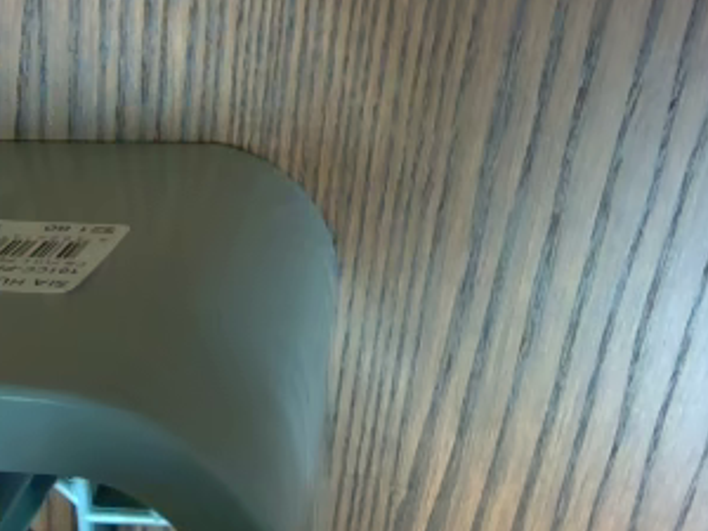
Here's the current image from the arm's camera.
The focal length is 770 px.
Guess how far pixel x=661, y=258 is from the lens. 0.174 meters
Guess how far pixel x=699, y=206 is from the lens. 0.171 meters
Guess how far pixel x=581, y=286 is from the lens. 0.174 meters
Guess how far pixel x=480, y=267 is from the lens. 0.172 meters
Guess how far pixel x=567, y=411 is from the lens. 0.184 meters
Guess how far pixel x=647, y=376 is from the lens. 0.182 meters
